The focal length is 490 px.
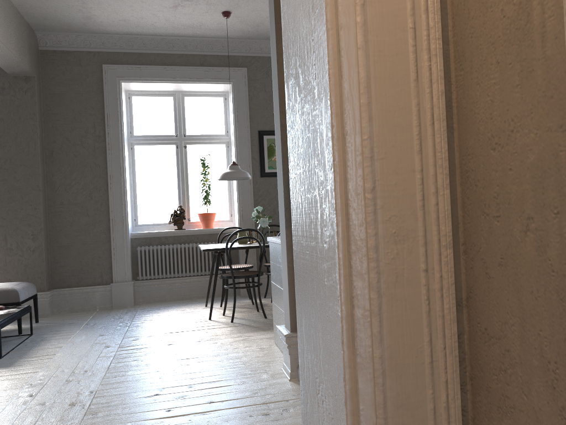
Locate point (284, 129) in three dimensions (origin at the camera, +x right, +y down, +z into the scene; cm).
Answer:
(-12, -52, 307)

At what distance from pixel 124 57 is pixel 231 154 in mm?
1792

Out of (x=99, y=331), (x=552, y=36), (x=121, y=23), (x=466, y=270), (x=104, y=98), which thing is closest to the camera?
(x=552, y=36)

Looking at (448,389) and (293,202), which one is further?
(293,202)

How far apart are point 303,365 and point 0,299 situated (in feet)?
15.1

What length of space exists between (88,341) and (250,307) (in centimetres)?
178

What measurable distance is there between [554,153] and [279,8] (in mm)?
2714

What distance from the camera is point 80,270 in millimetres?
5895

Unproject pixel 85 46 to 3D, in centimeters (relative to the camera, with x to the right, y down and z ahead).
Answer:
(-265, -201, 593)

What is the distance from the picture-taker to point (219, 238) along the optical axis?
6.52 metres

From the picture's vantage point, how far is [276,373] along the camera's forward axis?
317 centimetres

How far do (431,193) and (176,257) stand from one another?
5736 mm

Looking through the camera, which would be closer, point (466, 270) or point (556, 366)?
point (556, 366)

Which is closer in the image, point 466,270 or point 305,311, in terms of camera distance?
point 466,270

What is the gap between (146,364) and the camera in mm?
3533

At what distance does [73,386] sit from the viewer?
10.3ft

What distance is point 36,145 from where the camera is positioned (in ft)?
18.4

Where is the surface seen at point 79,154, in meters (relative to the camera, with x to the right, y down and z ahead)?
(-2.72, -0.70, 5.92)

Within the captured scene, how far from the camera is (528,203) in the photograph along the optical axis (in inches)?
29.8

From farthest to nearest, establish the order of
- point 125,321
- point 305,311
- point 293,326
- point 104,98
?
point 104,98, point 125,321, point 293,326, point 305,311

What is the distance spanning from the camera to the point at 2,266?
552 centimetres

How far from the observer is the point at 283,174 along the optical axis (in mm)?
3066

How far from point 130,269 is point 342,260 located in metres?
5.64
